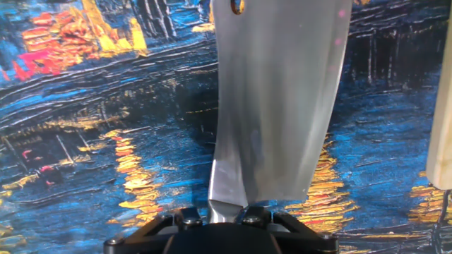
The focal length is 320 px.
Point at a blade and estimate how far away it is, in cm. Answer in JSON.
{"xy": [281, 41], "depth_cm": 20.2}
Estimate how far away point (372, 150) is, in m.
0.252
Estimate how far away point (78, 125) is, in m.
0.218
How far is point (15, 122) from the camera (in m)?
0.213
